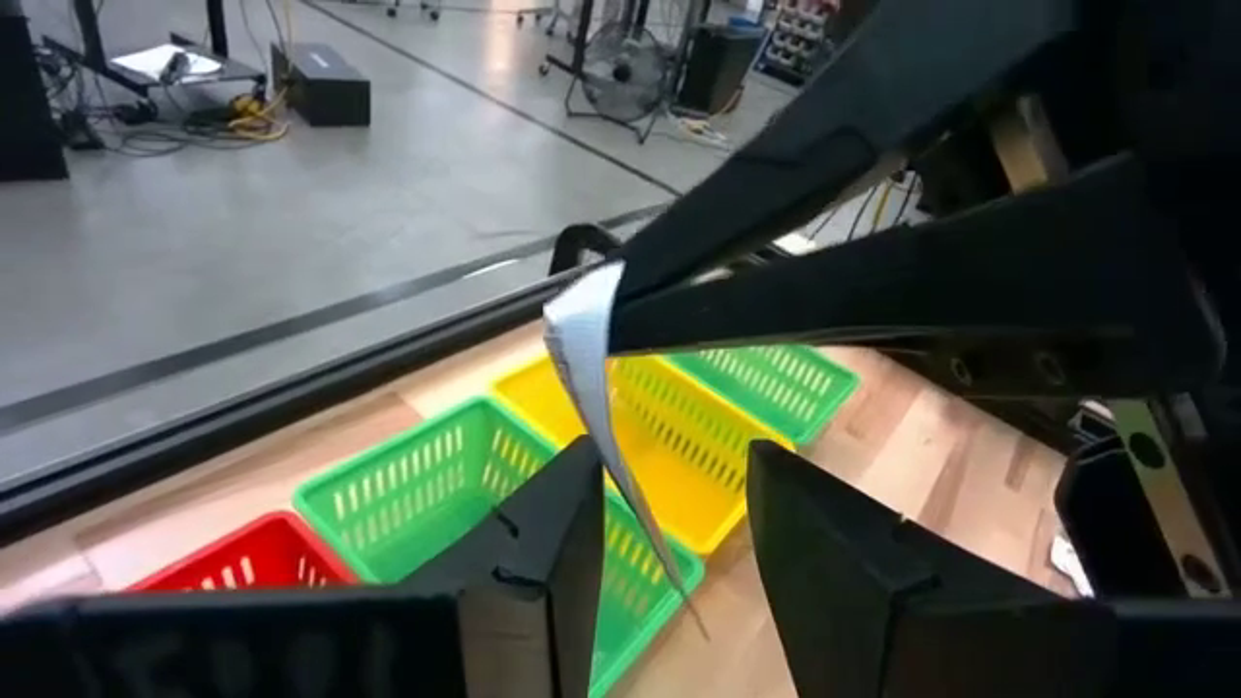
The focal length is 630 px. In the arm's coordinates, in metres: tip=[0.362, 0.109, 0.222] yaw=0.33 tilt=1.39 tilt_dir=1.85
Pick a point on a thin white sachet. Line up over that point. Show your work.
Thin white sachet: at (574, 313)
Where the gripper would land: (684, 464)
Offset right in the image: about -0.026 m
Offset up in the image: about -0.008 m, ignoring height (the point only appears above the landing spot because of the viewpoint)
Image right, in the arm's axes = (cos(yaw), sin(yaw)) = (cos(0.33), sin(0.33)) = (0.946, 0.324)
Image up, in the arm's axes = (-sin(yaw), cos(yaw)) = (-0.324, 0.946)
Move = offset right * image right + offset up * image up = -0.026 * (0.946, 0.324) + (-0.008) * (-0.324, 0.946) = (-0.022, -0.016) m
Goal = tip + move = (0.362, 0.109) + (-0.022, -0.016) = (0.340, 0.093) m
Distance to move = sqrt((-0.022)^2 + (-0.016)^2) = 0.027 m
Lined up already (within 0.02 m)? 0.027 >= 0.02, so no
